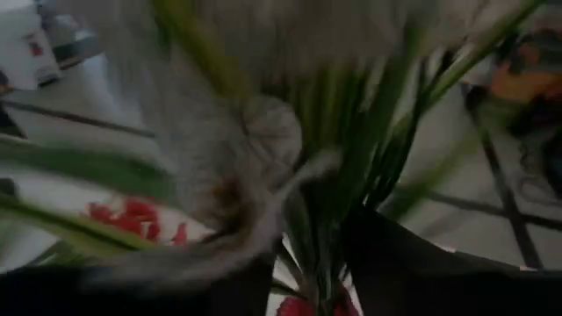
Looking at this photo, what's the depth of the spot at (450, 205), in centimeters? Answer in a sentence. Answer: The spot at (450, 205) is at a depth of 149.8 cm.
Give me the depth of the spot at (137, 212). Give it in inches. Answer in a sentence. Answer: The distance between the lens and the spot at (137, 212) is 12.5 in.
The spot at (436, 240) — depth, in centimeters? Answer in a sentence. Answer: The distance from the camera to the spot at (436, 240) is 133.0 cm.
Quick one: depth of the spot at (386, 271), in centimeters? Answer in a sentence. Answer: The camera sees the spot at (386, 271) at a depth of 7.0 cm.
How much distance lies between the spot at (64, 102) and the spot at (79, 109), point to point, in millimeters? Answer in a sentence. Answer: The Euclidean distance from the spot at (64, 102) to the spot at (79, 109) measures 213 mm.
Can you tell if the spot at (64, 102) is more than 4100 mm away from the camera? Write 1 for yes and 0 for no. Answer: 0
